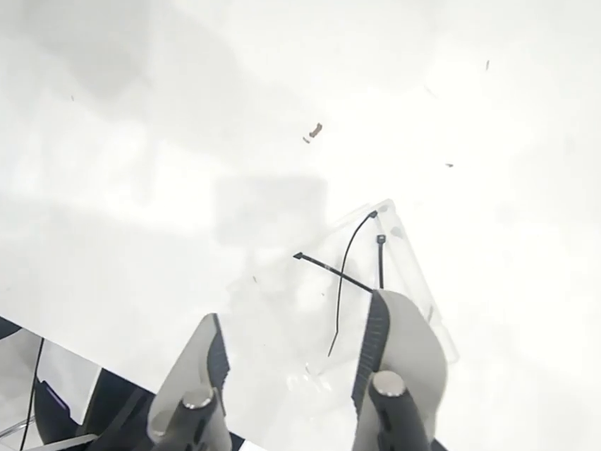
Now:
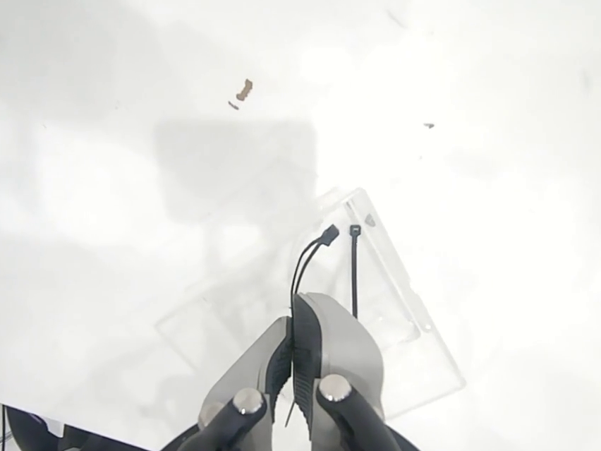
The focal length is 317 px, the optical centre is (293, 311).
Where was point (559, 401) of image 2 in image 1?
[549, 402]
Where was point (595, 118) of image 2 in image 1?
[575, 169]
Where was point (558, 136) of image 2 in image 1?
[546, 180]
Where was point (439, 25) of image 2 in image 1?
[459, 96]
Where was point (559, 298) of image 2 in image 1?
[548, 308]
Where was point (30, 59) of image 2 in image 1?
[166, 98]
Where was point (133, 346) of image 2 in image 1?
[195, 317]
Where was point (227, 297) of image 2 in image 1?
[277, 283]
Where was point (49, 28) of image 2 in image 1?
[184, 79]
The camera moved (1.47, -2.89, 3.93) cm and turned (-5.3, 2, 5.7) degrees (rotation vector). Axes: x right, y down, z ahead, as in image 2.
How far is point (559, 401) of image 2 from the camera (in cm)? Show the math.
In image 1: (549, 402)
Lens distortion: small
Corrected for the turn = (549, 402) rotated by (5.3, -2, -5.7) degrees = (533, 345)
Shift in y = 345 − 401 = -56 px
Pixels from centre = 345 − 311 = 34 px
Depth = (focal length × move down − pixels from centre × move ahead) / shift = (317 × (-2.89) − 34 × 3.93) / (-56) = (-916.13 − 133.62) / (-56) = -1049.75 / (-56) = 18.7 cm
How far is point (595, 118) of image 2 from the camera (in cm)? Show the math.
In image 1: (575, 169)
Lens distortion: small
Corrected for the turn = (575, 169) rotated by (5.3, -2, -5.7) degrees = (552, 109)
Shift in x = 552 − 595 = -43 px
Pixels from centre = 552 − 293 = 259 px
Depth = (focal length × move right − pixels from centre × move ahead) / shift = (317 × 1.47 − 259 × 3.93) / (-43) = (465.99 − 1017.87) / (-43) = -551.88 / (-43) = 12.8 cm
